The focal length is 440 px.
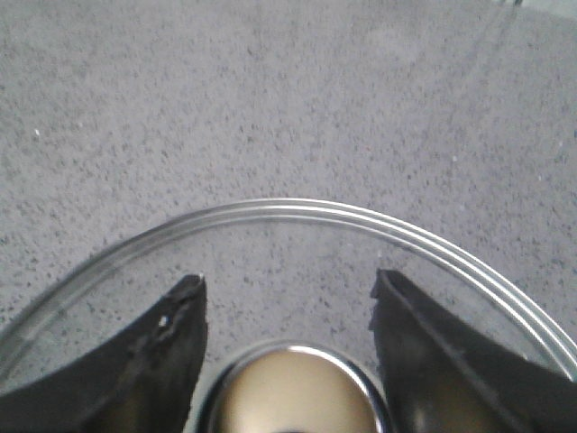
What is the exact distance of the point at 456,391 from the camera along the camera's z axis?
69 mm

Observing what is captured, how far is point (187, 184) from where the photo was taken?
0.250m

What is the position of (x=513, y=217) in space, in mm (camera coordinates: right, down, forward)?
(124, 11, 247)

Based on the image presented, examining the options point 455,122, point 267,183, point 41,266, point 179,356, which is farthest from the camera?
point 455,122

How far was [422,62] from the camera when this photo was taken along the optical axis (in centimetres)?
36.0

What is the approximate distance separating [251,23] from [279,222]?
0.230 meters

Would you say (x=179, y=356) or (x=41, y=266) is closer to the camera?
(x=179, y=356)

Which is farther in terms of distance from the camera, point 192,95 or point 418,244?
point 192,95

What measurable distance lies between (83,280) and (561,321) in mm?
218

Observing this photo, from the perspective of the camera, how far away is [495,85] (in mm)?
342

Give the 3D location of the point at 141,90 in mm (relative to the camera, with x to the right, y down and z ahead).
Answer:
(-102, -75, 311)

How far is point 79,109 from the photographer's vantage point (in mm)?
292

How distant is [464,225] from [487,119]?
10.7 centimetres

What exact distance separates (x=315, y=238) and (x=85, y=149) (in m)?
0.148

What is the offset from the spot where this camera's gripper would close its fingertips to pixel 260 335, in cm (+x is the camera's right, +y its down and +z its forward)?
(-1.2, 2.5, 7.3)

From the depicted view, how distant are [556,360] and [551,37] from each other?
0.327 meters

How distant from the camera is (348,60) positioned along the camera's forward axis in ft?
1.166

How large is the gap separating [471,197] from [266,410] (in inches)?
6.95

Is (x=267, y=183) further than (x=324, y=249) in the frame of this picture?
Yes

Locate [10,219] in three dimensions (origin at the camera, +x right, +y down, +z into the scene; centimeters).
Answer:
(-14.0, 1.1, 22.6)

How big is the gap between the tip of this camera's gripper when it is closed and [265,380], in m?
0.038

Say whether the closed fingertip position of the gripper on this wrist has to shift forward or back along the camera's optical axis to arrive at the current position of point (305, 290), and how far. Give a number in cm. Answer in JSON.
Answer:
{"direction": "forward", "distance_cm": 8.9}

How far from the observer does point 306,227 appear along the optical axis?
0.763ft

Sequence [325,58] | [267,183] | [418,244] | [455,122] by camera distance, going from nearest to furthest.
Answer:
[418,244] < [267,183] < [455,122] < [325,58]

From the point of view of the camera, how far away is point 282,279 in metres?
0.209

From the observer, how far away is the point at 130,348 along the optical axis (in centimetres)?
7.3

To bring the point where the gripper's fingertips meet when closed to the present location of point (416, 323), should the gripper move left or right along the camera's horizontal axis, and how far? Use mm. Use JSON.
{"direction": "right", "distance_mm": 25}
